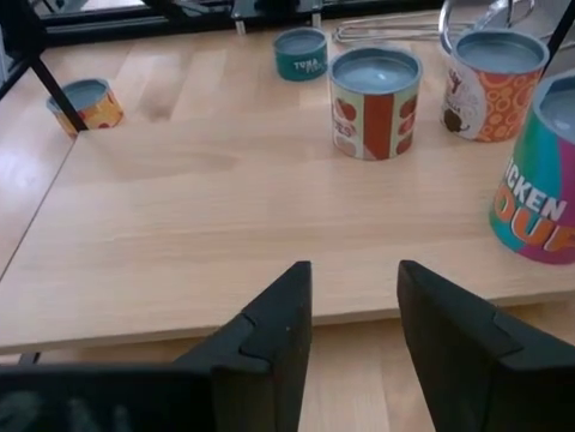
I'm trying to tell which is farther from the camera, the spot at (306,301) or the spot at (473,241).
the spot at (473,241)

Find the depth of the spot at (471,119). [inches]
~11 in

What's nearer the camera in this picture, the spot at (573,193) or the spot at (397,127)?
the spot at (573,193)

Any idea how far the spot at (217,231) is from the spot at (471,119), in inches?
~8 in

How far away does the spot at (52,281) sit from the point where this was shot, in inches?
~10 in

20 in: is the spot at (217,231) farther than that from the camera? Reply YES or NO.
NO

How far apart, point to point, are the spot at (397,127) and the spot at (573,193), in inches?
~5 in

